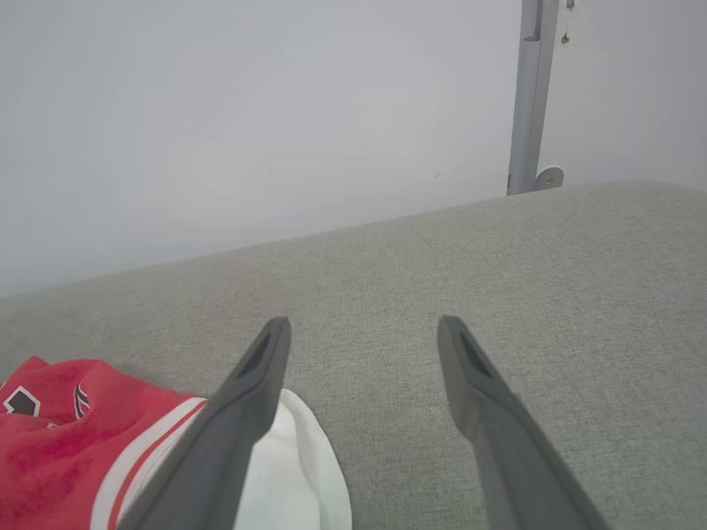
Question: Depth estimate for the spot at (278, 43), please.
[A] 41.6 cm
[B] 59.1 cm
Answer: [A]

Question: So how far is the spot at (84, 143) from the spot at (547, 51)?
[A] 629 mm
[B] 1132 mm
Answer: [A]

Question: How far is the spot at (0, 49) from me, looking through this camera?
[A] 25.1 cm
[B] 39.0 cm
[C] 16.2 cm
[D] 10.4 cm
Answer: [B]

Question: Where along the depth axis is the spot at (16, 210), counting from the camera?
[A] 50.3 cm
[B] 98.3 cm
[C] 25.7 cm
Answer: [A]

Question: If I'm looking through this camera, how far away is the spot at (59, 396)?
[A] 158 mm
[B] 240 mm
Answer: [B]

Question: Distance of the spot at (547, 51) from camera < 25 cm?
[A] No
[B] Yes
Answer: [A]

